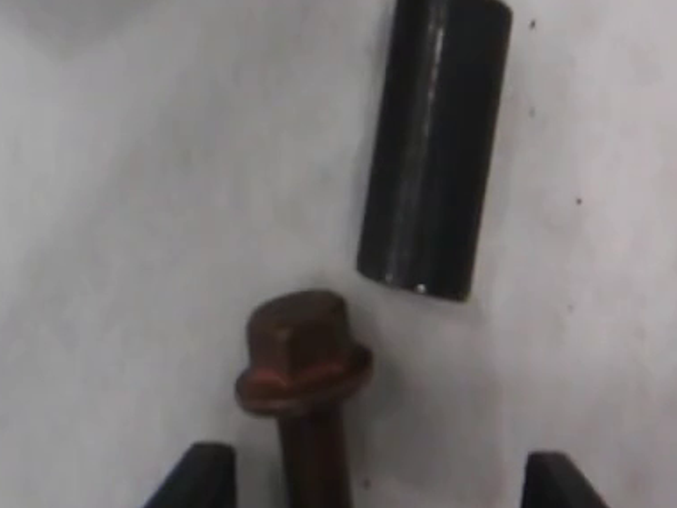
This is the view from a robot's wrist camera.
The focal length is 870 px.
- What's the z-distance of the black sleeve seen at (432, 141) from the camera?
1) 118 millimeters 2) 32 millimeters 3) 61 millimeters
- 1
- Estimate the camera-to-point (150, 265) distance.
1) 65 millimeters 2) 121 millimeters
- 2
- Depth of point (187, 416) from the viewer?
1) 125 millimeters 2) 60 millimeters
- 1
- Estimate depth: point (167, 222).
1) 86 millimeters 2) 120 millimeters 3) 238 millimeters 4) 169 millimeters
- 2
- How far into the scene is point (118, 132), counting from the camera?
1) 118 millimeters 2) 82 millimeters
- 1
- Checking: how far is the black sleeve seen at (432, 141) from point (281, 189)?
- 22 millimeters
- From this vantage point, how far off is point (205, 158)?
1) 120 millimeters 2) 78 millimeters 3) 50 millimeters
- 1
